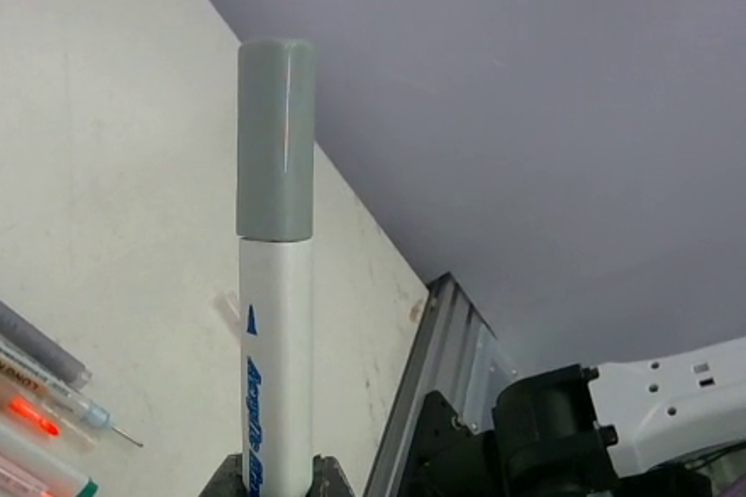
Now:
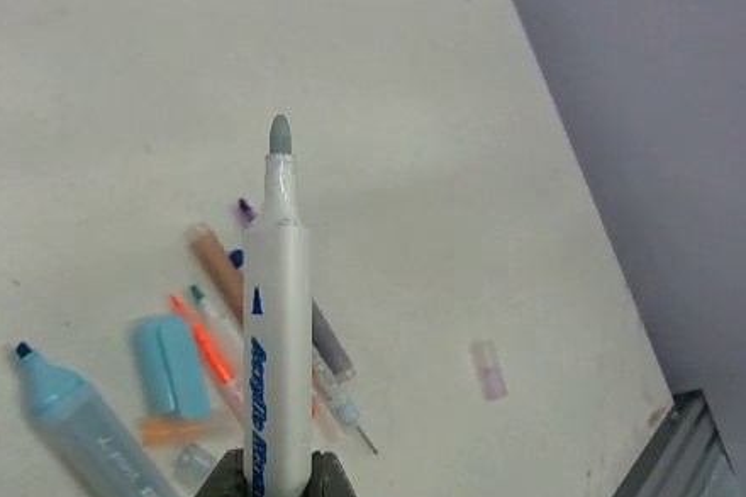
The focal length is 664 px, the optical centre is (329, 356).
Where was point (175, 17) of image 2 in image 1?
out of view
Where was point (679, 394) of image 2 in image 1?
[431, 282]
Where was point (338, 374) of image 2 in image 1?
[72, 381]
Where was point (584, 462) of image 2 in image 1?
[359, 375]
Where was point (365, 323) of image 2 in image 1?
[89, 318]
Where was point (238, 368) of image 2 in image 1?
out of view
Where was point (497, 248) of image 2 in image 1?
[215, 197]
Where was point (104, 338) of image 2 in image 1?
out of view
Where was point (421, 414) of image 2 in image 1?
[180, 389]
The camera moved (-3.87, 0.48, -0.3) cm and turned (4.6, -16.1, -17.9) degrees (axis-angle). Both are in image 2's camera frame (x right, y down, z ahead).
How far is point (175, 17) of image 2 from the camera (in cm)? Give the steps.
Same point in image 1: out of view, so can't triangulate
Estimated depth ≈ 33.2 cm
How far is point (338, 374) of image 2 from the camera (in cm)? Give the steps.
Same point in image 1: (72, 381)
Lens distortion: small
Corrected for the turn = (72, 381) rotated by (-4.6, 16.1, 17.9) degrees = (264, 383)
Shift in x = 264 − 338 = -74 px
Pixels from centre = 264 − 329 = -65 px
Depth = (focal length × move right − pixels from centre × move ahead) ÷ shift = (664 × (-3.87) − (-65) × (-0.3)) ÷ (-74) = (-2569.68 − 19.5) ÷ (-74) = -2589.18 ÷ (-74) = 35.0 cm
